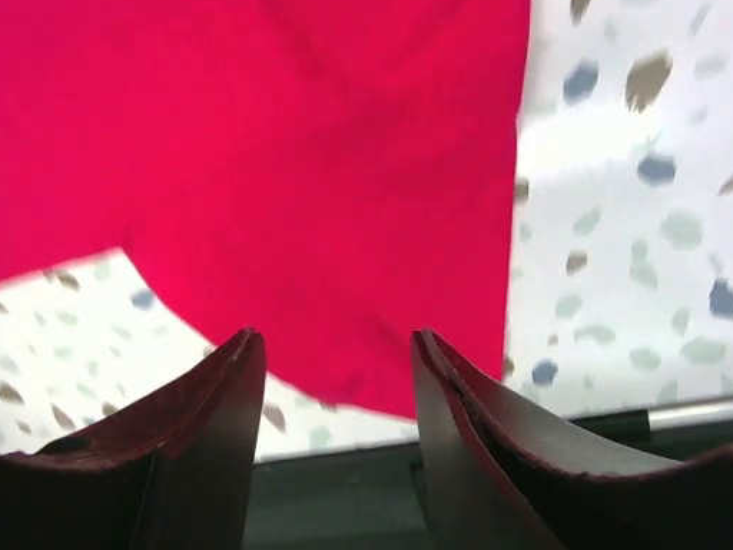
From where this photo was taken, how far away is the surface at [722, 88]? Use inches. 9.1 inches
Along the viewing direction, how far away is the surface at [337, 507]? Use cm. 35.6 centimetres
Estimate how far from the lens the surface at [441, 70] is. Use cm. 23.4 centimetres
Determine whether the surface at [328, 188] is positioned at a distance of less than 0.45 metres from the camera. yes
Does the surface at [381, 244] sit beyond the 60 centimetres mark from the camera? no
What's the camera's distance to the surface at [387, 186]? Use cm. 26.8 centimetres
